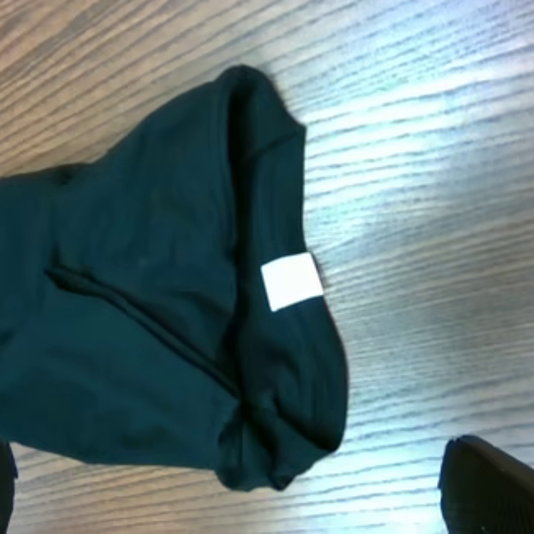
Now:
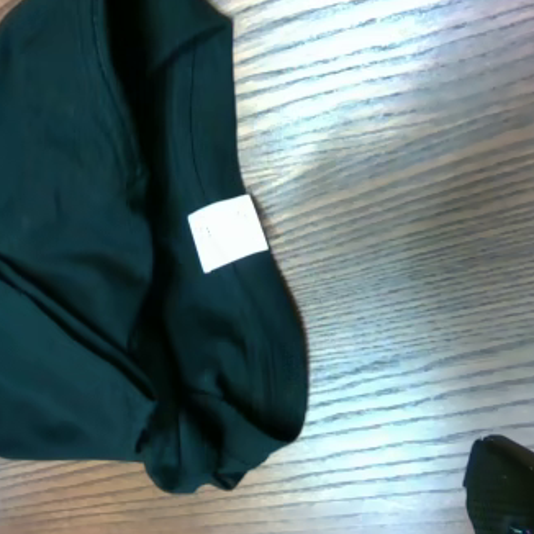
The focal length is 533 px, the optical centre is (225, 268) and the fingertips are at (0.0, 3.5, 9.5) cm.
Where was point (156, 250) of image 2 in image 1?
[238, 290]
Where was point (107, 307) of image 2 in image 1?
[199, 331]
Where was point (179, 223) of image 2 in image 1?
[254, 271]
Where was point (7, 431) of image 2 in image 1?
[90, 439]
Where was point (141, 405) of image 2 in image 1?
[228, 402]
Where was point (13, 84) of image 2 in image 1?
[146, 164]
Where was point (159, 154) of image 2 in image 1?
[245, 219]
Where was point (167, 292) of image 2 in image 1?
[241, 325]
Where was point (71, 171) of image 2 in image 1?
[187, 229]
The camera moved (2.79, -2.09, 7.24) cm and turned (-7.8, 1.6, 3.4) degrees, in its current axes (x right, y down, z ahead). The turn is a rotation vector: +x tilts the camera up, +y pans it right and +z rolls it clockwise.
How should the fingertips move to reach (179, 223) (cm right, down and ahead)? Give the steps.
Match in image 1: (254, 271)
Lens distortion: small
Without the rotation = (254, 271) rotated by (7.8, -1.6, -3.4) degrees = (237, 197)
Shift in x = 237 - 179 = 58 px
Pixels from centre = 237 - 225 = 12 px
Depth = (focal length · move right - pixels from centre · move ahead) / shift = (533 · 2.79 - 12 · 7.24) / 58 = (1487.07 - 86.88) / 58 = 1400.19 / 58 = 24.1 cm
Right of the camera = (x - centre x) · depth / focal length = (179 - 225) · 24.1 / 533 = -2.1 cm
Down from the camera = (y - centre y) · depth / focal length = (223 - 268) · 24.1 / 533 = -2.0 cm
From the fingertips = (right, down, depth) - fingertips = (-2.1, -2.0, 24.1) - (0.0, 3.5, 9.5) = (-2.1, -5.5, 14.6) cm
Between the fingers? no
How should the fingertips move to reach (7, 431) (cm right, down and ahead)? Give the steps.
Match in image 1: (90, 439)
Lens distortion: small
Without the rotation = (90, 439) rotated by (7.8, -1.6, -3.4) degrees = (87, 371)
Shift in x = 87 - 7 = 80 px
Pixels from centre = 87 - 225 = -138 px
Depth = (focal length · move right - pixels from centre · move ahead) / shift = (533 · 2.79 - (-138) · 7.24) / 80 = (1487.07 - (-999.12)) / 80 = 2486.19 / 80 = 31.1 cm
Right of the camera ≈ -12.9 cm
Down from the camera ≈ 9.6 cm
From the fingertips = (right, down, depth) - fingertips = (-12.9, 9.6, 31.1) - (0.0, 3.5, 9.5) = (-12.9, 6.1, 21.6) cm
Between the fingers? no
